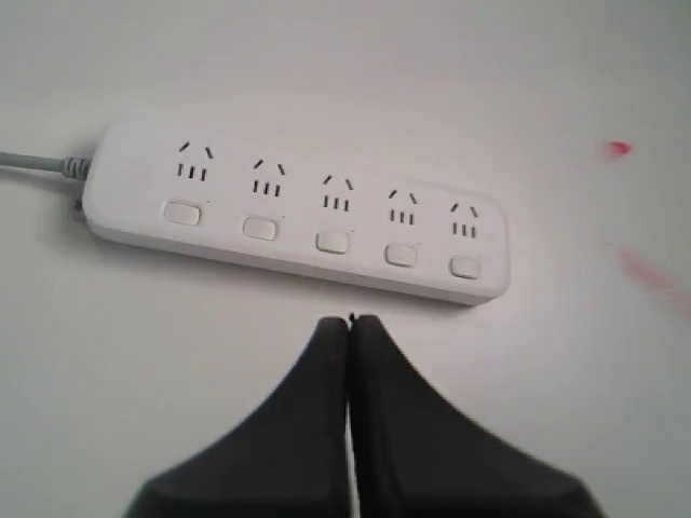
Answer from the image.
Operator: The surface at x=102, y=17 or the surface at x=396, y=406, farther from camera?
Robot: That's the surface at x=102, y=17.
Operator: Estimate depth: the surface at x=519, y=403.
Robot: Approximately 12.6 inches.
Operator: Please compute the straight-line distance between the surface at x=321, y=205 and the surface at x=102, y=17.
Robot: roughly 7.2 inches
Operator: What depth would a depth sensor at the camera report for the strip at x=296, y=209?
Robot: Roughly 11.6 inches.
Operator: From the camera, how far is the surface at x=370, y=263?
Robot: Estimated at 11.6 inches.
